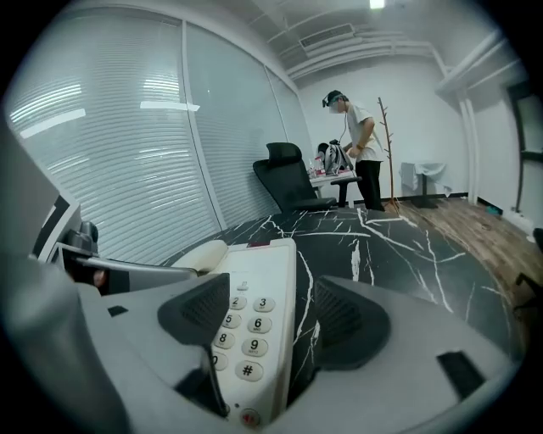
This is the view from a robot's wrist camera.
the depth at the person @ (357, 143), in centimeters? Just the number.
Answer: 104.6
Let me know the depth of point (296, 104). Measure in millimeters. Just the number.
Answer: 1746
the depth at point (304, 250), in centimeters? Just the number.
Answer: 25.5
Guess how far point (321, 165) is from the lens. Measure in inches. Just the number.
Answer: 50.1
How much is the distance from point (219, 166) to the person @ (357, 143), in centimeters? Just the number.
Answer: 128.7
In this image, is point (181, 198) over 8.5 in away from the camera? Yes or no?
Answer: yes
